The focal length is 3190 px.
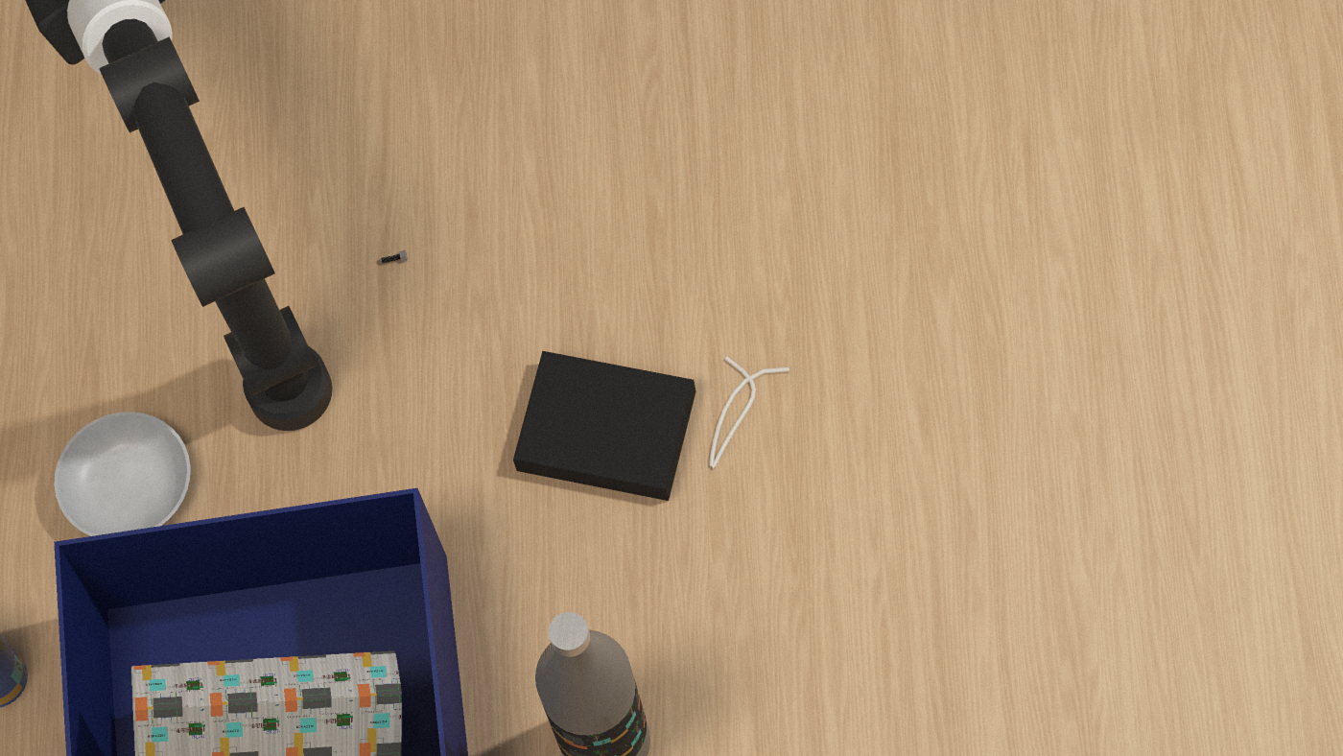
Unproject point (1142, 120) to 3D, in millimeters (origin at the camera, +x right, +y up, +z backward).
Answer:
(422, 231, -2858)

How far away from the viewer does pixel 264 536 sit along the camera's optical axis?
8.657 feet

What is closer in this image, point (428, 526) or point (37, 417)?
point (428, 526)

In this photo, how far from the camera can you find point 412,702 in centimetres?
269.9

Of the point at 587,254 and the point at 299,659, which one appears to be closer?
the point at 299,659

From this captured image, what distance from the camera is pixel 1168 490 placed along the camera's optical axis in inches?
107.24

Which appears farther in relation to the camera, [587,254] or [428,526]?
[587,254]

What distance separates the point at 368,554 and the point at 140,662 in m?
0.220

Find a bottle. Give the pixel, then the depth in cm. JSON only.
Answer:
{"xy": [590, 692], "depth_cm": 246.7}

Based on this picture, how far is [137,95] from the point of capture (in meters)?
2.531

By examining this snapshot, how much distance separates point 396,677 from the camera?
2.538 meters

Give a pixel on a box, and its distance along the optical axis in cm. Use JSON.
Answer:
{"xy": [604, 425], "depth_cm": 275.3}

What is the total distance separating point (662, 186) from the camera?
2.869 meters

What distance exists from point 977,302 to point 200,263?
28.75 inches

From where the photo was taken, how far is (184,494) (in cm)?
276.2

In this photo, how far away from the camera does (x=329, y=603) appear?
8.983ft

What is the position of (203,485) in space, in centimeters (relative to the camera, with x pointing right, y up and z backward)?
(-40.9, -9.4, -279.1)

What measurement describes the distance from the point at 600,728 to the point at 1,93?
2.944ft

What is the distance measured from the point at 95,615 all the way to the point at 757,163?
0.709 m
